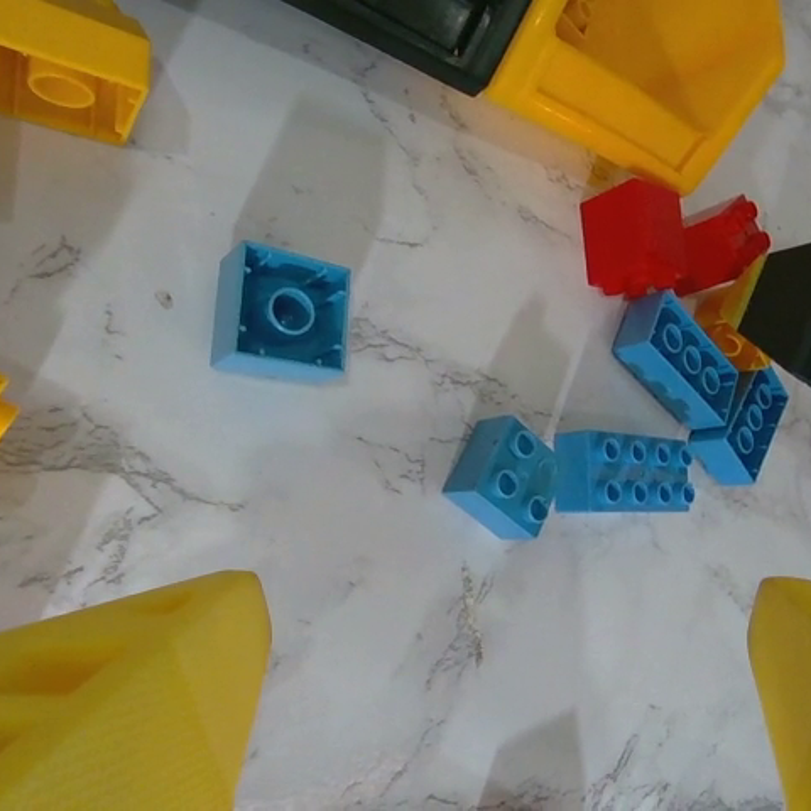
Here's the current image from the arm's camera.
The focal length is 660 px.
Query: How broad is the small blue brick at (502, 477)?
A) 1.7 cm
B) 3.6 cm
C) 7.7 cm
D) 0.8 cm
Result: B) 3.6 cm
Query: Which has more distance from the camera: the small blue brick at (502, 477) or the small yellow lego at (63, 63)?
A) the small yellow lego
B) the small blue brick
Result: B) the small blue brick
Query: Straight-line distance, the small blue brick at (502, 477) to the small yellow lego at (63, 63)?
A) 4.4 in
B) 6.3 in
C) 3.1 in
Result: B) 6.3 in
